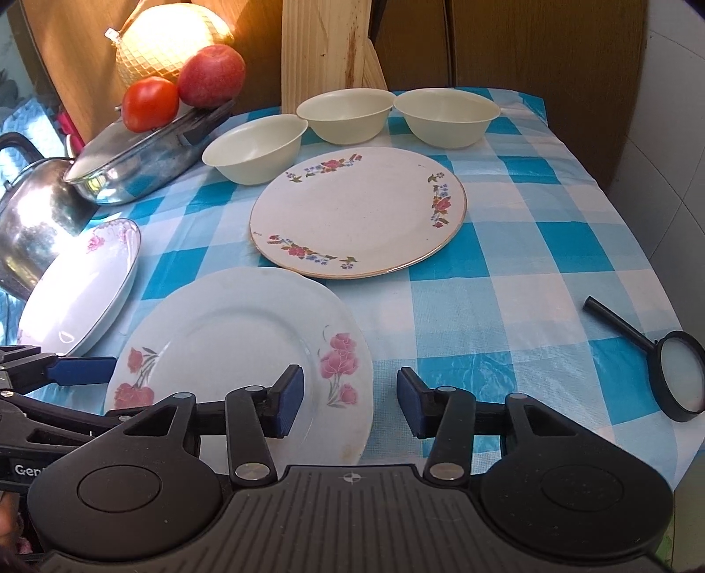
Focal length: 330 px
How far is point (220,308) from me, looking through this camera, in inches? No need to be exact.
Approximately 7 inches.

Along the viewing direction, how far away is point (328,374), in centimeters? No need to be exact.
I'd say 15 centimeters.

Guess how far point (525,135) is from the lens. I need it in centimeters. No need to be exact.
Somewhere near 33 centimeters.

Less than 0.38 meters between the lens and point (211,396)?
yep

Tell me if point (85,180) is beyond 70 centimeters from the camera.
nope

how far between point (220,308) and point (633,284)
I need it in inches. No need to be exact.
12 inches or so.

